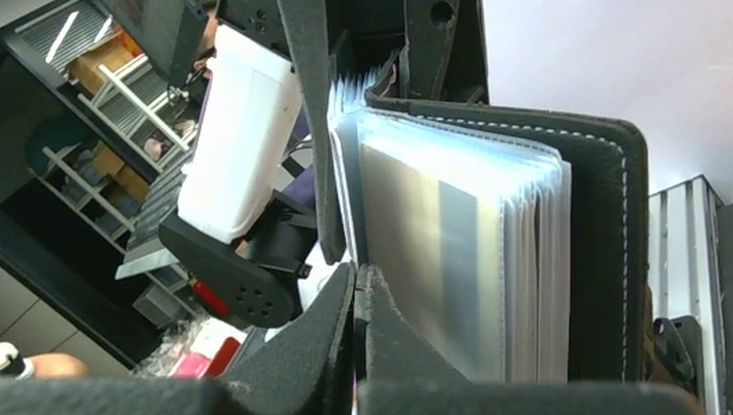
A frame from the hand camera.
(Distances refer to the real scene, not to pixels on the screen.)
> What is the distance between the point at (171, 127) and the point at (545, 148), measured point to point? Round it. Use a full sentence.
The point at (171, 127) and the point at (545, 148) sit about 4.52 metres from each other.
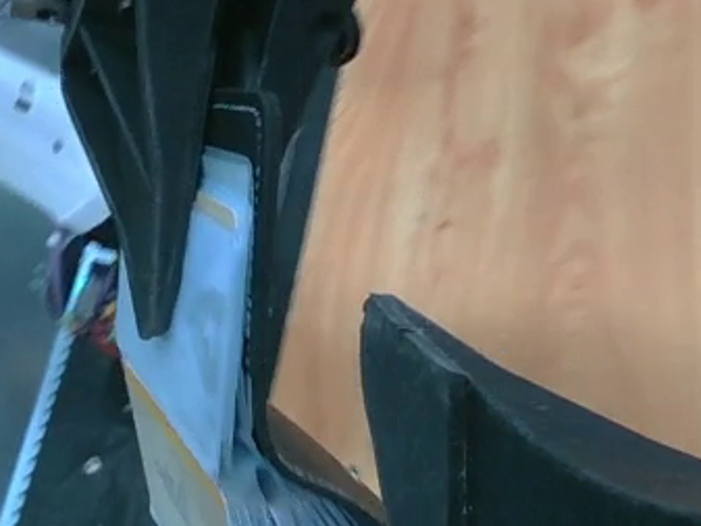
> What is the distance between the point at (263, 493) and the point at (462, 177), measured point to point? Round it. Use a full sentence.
The point at (263, 493) and the point at (462, 177) sit about 0.44 metres from each other.
